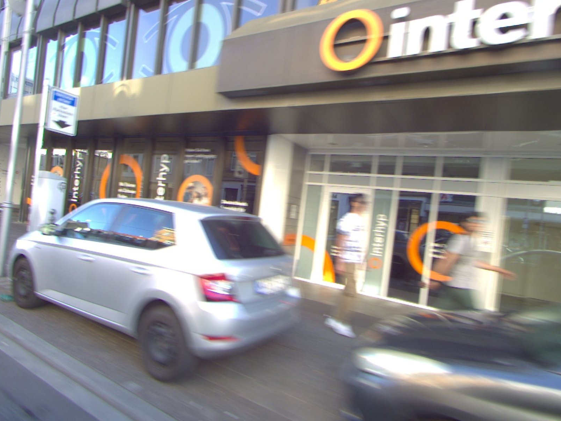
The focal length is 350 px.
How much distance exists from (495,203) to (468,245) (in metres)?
2.74

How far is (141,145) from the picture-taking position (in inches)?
403

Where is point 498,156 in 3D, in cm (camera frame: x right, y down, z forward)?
(394, -94, 635)

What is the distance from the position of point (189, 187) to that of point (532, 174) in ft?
24.3

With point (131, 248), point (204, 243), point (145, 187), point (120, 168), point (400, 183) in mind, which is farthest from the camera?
point (120, 168)

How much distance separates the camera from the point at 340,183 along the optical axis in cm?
780

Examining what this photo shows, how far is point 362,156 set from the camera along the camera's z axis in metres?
7.93

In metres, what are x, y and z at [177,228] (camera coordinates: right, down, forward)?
(-0.90, 0.16, 3.02)

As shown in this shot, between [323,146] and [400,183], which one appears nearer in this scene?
[400,183]

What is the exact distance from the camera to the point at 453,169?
25.1 ft

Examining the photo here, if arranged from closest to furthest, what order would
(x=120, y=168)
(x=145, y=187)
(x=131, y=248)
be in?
(x=131, y=248)
(x=145, y=187)
(x=120, y=168)

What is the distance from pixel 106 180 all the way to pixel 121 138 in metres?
1.29

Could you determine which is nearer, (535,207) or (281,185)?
(281,185)

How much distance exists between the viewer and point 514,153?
623 centimetres

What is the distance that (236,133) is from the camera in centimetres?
757

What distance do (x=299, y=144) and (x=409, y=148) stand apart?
2.28 metres

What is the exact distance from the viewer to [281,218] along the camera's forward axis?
24.7 feet

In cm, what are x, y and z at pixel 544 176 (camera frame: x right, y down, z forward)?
(550, -67, 731)

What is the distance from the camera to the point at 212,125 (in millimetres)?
7091

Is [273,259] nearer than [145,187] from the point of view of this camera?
Yes

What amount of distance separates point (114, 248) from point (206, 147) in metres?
5.87

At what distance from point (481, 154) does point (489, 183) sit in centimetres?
53

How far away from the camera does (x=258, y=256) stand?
10.2 feet
